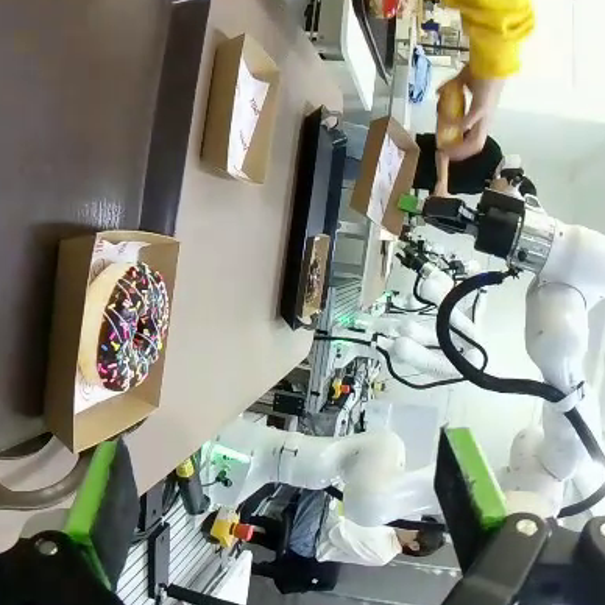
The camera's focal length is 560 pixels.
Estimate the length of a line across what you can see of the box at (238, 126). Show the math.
True span ≈ 15.6 cm
Edge pixels: (232, 177), (251, 39)
Span in the image = √((251 - 232)² + (177 - 39)²) = 139 px
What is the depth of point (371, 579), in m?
4.027
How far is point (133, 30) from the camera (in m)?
0.386
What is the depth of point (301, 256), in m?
0.936
